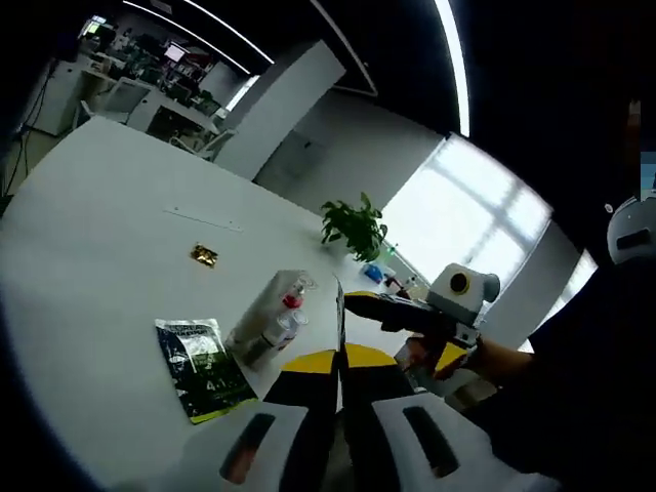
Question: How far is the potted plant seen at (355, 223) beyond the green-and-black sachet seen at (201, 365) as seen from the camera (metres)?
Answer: 0.8 metres

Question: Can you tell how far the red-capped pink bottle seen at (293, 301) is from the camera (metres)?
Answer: 0.3 metres

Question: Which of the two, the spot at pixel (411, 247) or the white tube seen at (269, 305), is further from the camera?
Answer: The spot at pixel (411, 247)

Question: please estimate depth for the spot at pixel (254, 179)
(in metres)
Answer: 3.9 metres

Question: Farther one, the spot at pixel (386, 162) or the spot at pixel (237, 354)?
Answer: The spot at pixel (386, 162)

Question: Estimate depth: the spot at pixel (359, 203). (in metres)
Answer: 2.8 metres

